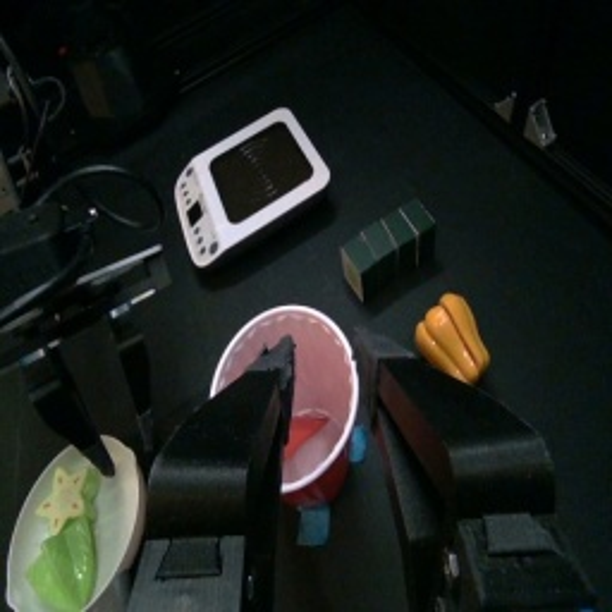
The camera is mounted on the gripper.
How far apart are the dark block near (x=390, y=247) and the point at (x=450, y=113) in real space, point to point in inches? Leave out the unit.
9.2
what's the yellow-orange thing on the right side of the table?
a toy bell pepper
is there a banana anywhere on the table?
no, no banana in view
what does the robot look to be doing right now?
gripping or reaching for the rim of a red cup
